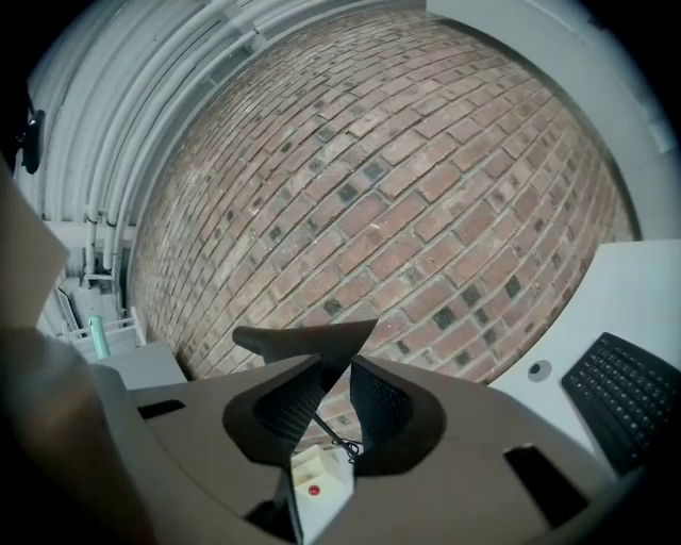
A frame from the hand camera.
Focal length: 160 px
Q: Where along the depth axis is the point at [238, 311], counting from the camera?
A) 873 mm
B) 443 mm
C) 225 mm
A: B
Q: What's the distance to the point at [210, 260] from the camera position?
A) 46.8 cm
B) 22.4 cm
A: A
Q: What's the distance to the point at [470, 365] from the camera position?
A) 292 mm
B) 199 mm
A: A
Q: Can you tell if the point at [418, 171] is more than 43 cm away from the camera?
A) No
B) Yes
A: A
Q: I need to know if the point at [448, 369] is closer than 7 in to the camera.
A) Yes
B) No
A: B
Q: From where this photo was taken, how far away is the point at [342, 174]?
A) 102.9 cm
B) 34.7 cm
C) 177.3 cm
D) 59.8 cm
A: B
